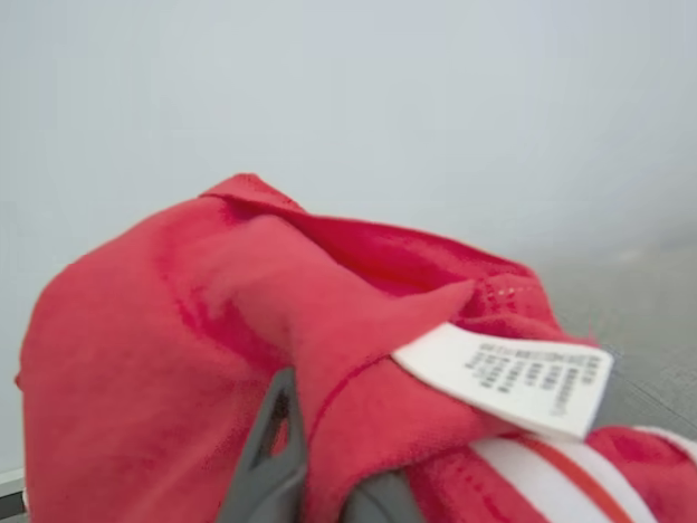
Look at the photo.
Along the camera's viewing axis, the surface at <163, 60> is 49.3cm out.
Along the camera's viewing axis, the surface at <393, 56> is 61.5cm out.
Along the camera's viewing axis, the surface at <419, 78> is 64.5cm out.
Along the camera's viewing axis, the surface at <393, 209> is 70.9cm out.
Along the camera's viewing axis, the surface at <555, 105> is 77.8cm out.
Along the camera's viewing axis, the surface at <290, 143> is 59.4cm out.
